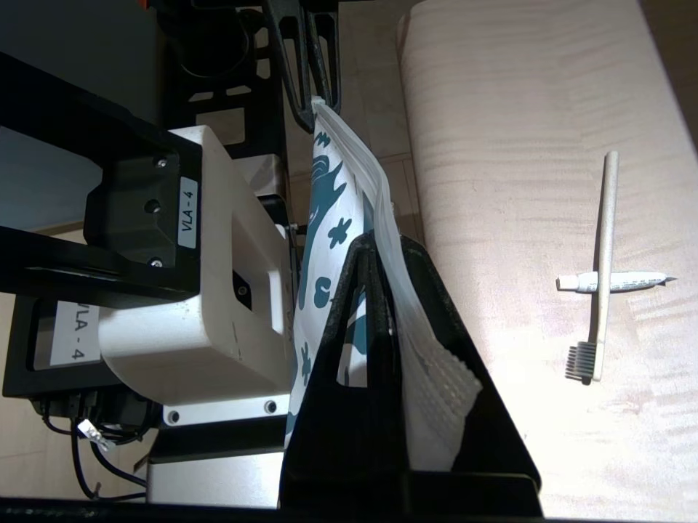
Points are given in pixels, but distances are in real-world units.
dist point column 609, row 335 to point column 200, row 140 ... 29.7 centimetres.
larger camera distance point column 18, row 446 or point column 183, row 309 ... Point column 18, row 446.
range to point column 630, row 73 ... 38.4 centimetres.
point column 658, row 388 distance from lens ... 30.8 centimetres.
